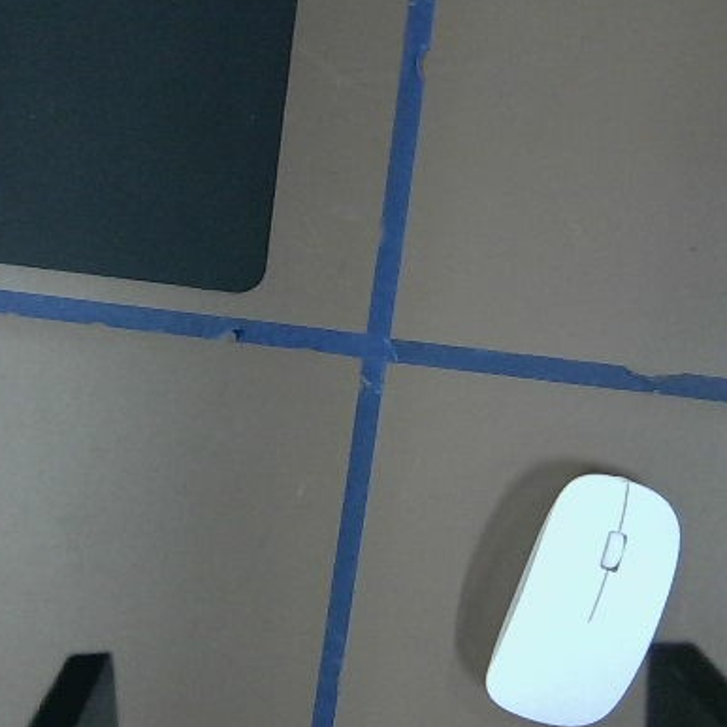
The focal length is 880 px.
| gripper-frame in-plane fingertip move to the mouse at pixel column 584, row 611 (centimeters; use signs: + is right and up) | (9.9, -6.9) |
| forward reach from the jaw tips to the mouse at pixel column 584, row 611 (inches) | 7.5 |
